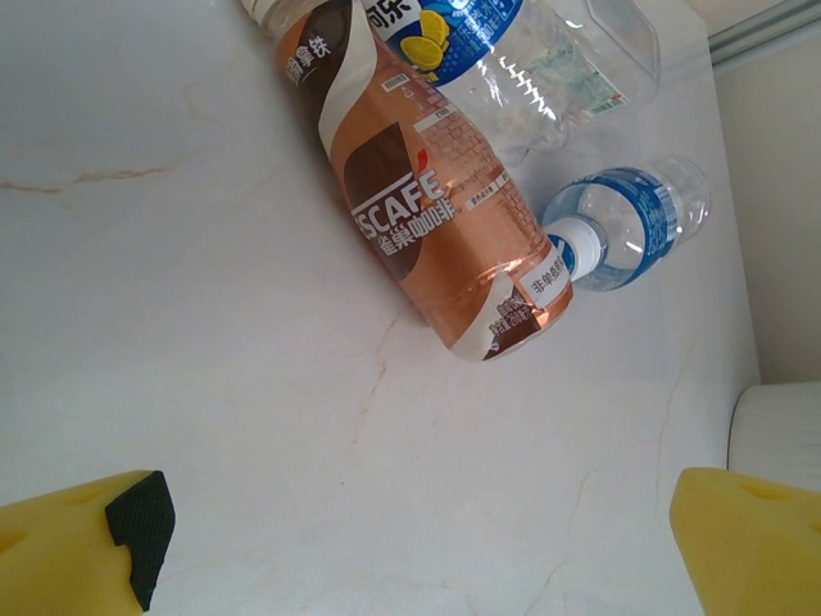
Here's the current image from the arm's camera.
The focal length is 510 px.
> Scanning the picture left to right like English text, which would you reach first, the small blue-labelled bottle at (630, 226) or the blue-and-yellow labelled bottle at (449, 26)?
The blue-and-yellow labelled bottle
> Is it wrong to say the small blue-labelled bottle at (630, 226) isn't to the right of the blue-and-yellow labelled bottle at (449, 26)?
Yes
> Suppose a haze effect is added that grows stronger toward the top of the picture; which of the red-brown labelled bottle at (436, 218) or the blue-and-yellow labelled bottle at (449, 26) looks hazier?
The blue-and-yellow labelled bottle
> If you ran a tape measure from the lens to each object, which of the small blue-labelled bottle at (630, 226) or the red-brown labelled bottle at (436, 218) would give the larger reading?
The small blue-labelled bottle
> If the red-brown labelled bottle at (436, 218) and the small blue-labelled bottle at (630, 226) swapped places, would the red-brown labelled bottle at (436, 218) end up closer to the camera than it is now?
No
